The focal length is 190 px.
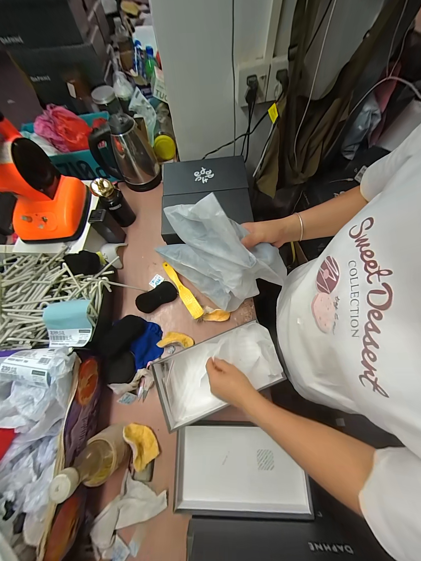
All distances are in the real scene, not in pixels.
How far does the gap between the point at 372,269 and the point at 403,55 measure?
0.922 meters

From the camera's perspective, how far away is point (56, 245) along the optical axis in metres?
0.583

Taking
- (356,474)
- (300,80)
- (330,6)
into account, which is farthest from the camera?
(300,80)

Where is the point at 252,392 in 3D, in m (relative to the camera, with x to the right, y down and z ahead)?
(0.080, 0.215, 0.369)

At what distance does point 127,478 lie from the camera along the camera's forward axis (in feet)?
1.538

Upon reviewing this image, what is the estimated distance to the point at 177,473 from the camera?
47.8 cm

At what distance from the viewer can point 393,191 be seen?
21.7 cm

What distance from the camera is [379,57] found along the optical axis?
20.81 inches

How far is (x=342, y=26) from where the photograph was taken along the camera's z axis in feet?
1.583

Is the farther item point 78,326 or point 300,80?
point 300,80

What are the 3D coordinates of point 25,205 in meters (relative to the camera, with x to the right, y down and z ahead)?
(-0.510, -0.208, 0.529)

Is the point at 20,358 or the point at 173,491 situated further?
the point at 173,491

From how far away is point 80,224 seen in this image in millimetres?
577

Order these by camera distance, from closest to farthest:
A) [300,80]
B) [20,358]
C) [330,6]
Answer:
[20,358] → [330,6] → [300,80]

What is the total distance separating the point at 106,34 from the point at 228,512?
5.774ft

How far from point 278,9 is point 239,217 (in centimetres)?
52.6

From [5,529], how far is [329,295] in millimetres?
673

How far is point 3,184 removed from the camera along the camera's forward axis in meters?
0.484

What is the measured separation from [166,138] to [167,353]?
818 millimetres

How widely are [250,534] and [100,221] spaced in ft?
2.687

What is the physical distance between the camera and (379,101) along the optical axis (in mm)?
661

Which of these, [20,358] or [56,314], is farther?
[56,314]

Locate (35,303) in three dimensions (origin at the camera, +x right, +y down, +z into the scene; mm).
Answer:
(-451, 60, 494)
